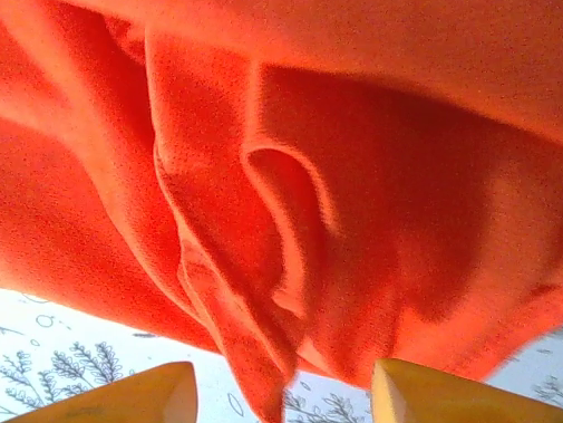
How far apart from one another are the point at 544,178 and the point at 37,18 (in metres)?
0.147

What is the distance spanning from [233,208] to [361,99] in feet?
0.152

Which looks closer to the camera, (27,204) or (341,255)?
(341,255)

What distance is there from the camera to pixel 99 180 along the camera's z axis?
14.9 cm

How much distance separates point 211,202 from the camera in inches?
4.93

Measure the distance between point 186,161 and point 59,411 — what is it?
72 mm

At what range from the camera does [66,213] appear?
0.156 meters

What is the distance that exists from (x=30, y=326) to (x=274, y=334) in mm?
116

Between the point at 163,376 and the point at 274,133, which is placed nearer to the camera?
the point at 163,376

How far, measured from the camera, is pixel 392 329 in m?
0.130

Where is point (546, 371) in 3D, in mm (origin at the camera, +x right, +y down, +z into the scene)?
(121, 73, 196)

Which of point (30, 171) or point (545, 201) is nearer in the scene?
point (545, 201)

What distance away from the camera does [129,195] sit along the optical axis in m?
0.144

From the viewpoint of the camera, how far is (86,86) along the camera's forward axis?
0.132 m

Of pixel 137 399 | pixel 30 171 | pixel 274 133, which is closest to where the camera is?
pixel 137 399

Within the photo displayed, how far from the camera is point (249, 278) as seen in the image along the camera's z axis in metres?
0.122

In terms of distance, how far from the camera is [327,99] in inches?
4.42

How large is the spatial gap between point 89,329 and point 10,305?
1.27 inches

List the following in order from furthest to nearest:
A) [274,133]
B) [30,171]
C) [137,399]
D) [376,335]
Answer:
[30,171] → [376,335] → [274,133] → [137,399]

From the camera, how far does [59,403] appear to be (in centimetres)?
7.1

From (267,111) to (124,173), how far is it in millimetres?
59

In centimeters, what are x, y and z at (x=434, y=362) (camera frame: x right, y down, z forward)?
(4.8, 4.7, 13.5)

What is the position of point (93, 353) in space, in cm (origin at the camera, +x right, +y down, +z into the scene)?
(-7.9, 5.9, 18.1)
